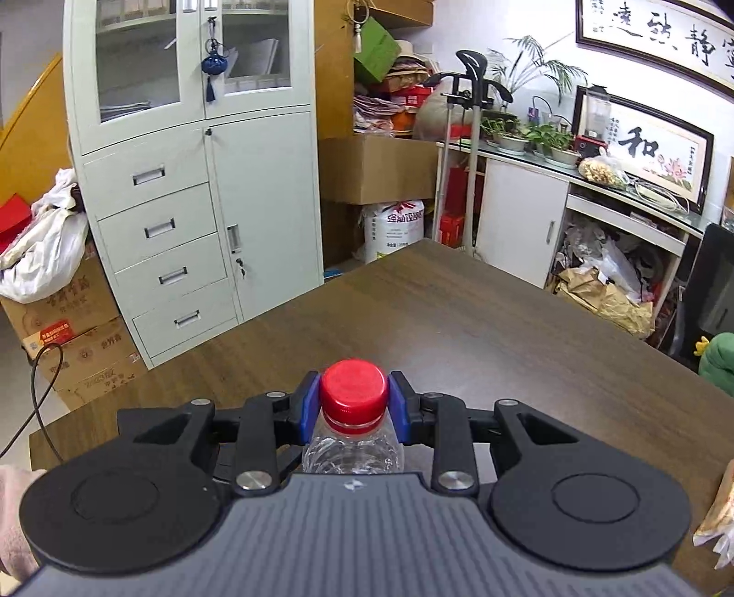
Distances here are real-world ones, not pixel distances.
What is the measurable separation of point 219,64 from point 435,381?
954 millimetres

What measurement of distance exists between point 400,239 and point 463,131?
639mm

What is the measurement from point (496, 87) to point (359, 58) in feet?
2.60

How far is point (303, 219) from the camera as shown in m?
1.24

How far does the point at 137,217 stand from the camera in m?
0.82

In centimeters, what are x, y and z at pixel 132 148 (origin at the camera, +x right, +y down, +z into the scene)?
(-59.6, -41.4, 71.6)

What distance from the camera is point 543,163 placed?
47.81 inches

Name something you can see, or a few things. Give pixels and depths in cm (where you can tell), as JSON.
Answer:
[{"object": "pink sleeve", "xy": [14, 515]}, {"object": "single red cap", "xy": [353, 389], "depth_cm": 12.8}]

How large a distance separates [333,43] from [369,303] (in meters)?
1.52

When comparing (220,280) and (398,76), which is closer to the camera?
(220,280)

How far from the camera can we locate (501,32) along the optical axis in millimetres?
1384

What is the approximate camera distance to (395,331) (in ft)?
1.42

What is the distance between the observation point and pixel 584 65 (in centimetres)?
115.7

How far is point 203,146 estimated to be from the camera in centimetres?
85.9

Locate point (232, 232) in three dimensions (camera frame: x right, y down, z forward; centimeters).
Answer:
(-39.3, -22.8, 106.0)

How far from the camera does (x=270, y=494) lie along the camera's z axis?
5.5cm

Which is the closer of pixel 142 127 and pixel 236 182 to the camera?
pixel 142 127

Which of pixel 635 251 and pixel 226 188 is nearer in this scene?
pixel 226 188
